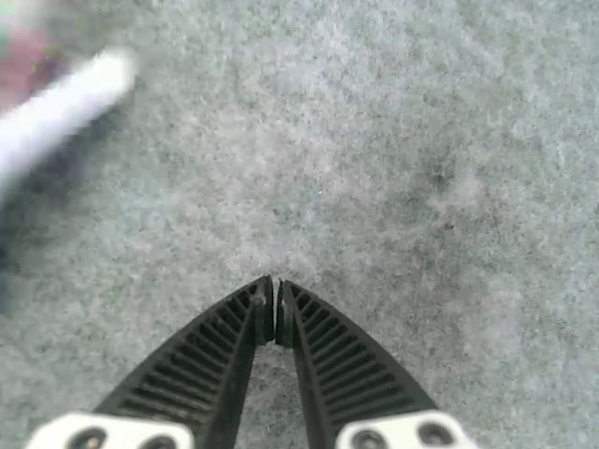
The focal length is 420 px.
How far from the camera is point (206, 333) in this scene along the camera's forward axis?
0.103 m

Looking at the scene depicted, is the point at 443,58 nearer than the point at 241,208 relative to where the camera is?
No

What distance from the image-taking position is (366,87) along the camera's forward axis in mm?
153

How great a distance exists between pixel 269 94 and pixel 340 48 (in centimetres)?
3.2

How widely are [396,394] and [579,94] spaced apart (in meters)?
0.162

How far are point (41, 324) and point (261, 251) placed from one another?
6.7cm

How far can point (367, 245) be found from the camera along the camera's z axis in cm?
14.8

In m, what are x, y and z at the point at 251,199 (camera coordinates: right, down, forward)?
(-0.019, -0.008, 0.140)

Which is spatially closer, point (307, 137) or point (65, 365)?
point (65, 365)

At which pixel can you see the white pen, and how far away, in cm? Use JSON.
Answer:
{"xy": [56, 116], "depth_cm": 12.6}

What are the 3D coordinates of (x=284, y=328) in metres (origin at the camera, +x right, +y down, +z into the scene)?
(-0.007, 0.029, 0.117)

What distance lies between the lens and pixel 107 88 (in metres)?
0.131

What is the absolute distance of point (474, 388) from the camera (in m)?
0.156

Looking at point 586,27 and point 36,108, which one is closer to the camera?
point 36,108

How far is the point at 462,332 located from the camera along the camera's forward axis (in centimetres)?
15.6

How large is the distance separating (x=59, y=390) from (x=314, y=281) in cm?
8.2

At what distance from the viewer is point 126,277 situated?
12.8cm

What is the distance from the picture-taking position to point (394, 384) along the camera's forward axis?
0.086m
